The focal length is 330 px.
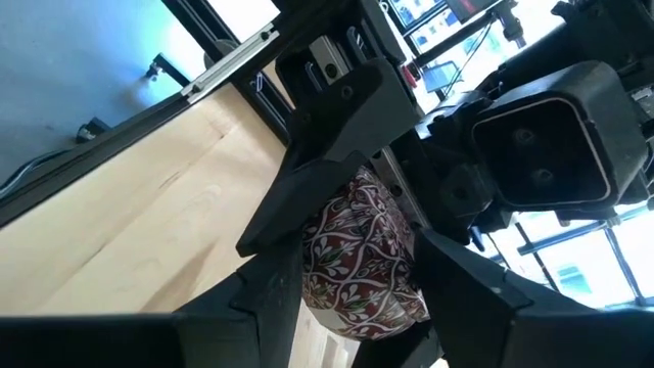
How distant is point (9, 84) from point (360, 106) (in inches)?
11.35

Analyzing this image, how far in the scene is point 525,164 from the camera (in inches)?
5.13

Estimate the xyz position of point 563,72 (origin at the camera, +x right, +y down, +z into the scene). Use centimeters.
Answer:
(8.0, -3.9, 11.3)

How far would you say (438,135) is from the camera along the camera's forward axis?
0.452 feet

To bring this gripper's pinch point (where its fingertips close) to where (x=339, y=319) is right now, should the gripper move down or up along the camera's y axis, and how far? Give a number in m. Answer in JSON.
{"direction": "down", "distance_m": 0.022}

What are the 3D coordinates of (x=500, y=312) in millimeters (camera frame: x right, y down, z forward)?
(31, 24, 61)

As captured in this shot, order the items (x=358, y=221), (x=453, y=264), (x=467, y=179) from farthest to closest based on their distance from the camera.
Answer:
(x=467, y=179) → (x=358, y=221) → (x=453, y=264)

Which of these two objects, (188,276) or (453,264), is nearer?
(453,264)

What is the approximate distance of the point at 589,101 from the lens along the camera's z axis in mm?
107

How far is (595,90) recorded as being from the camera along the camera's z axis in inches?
4.19

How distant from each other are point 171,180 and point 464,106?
0.943ft

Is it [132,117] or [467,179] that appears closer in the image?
[467,179]

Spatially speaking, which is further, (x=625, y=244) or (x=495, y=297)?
(x=625, y=244)

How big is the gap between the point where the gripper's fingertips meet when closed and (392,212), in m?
0.014

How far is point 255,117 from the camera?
0.492m

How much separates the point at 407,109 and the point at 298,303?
0.078 metres

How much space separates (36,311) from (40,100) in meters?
0.161

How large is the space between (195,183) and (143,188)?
5.7cm

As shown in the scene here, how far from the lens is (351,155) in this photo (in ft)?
0.367

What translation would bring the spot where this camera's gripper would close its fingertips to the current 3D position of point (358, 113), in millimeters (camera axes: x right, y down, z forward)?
(-2, -43, 4)

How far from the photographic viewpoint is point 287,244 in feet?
0.295

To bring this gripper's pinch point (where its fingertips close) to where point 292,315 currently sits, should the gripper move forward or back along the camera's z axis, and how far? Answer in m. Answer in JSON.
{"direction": "back", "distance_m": 0.022}

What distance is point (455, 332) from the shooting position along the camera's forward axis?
78mm

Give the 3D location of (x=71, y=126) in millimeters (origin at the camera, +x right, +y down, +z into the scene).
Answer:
(-214, -47, 265)

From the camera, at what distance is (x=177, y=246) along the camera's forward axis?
299 mm

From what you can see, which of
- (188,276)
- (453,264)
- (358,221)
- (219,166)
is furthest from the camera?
(219,166)
